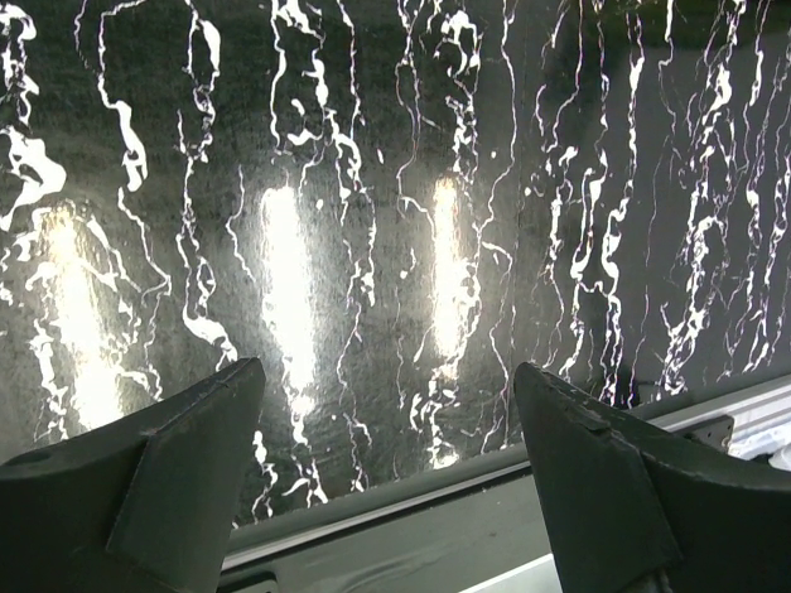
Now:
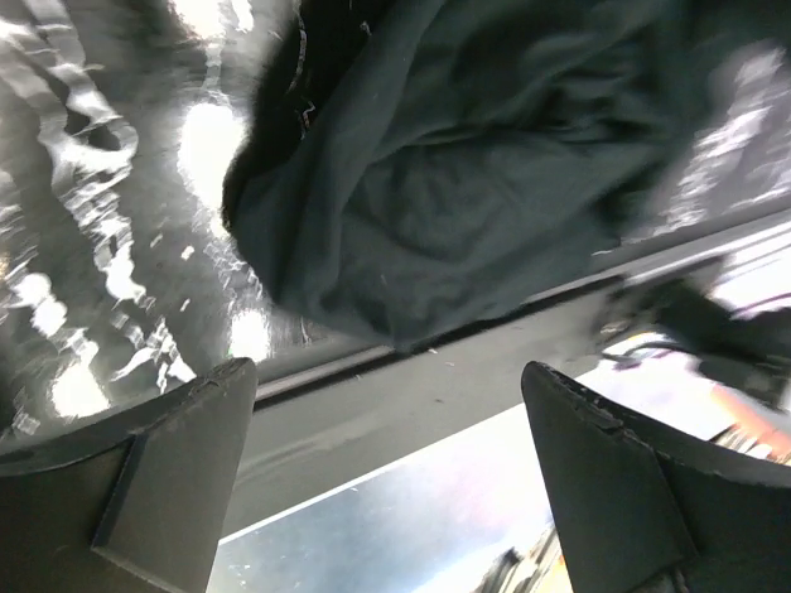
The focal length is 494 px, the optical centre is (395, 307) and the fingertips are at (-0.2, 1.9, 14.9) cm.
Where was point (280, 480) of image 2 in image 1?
[374, 592]
